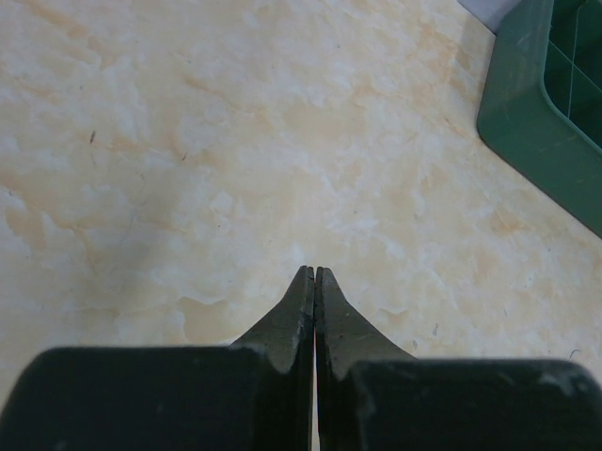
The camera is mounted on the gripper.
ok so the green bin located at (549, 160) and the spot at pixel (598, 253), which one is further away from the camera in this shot The spot at pixel (598, 253).
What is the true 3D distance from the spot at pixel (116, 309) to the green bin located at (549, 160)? Around 41.4 cm.
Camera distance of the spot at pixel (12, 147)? Around 23.5 cm.
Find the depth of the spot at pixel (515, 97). Around 38.0 cm.
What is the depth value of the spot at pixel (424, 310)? Around 33.3 cm.
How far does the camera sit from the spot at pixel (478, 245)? Around 38.2 cm.
